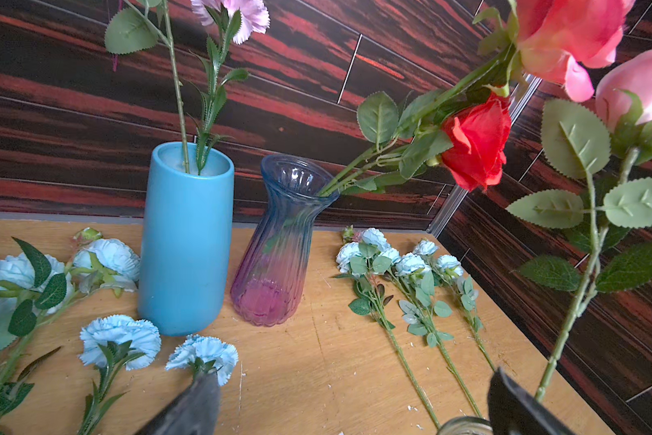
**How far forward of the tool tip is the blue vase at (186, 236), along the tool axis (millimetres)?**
181 millimetres

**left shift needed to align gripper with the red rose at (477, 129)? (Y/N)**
N

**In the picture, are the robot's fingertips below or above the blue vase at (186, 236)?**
below

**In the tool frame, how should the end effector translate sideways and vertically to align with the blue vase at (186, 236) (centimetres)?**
16.1 centimetres left, 4.2 centimetres down

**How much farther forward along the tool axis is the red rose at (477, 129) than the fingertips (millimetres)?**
146 millimetres

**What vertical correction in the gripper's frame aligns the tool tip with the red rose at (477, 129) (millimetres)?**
59 millimetres up

